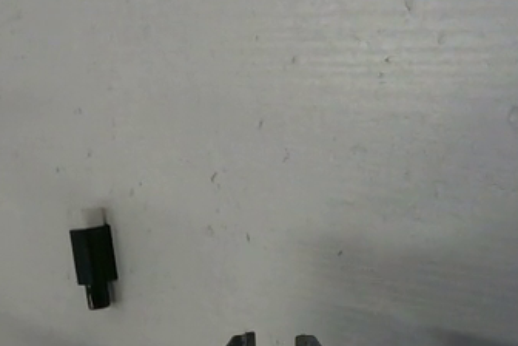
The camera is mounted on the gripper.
Query: The stubby black cap located at (x=93, y=264): how wide (metres)? Reply in plain English.
Result: The stubby black cap located at (x=93, y=264): about 0.015 m.
Query: Actual length of the stubby black cap located at (x=93, y=264), please. (Unit: metres) Reply in plain English.
Result: I'd put the stubby black cap located at (x=93, y=264) at 0.032 m.
Query: Distance of the stubby black cap located at (x=93, y=264) from the lens (metres)? Reply in plain English.
Result: 0.239 m from the camera.
